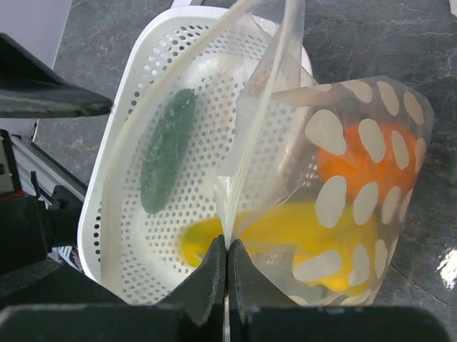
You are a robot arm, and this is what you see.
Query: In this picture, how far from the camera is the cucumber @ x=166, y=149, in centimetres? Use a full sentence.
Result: The distance between the lens and the cucumber @ x=166, y=149 is 44.4 cm.
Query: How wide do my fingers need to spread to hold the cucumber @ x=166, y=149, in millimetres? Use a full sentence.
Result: The cucumber @ x=166, y=149 measures 49 mm across.
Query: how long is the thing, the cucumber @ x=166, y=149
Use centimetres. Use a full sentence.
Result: The object referred to as the cucumber @ x=166, y=149 is roughly 17.9 cm long.
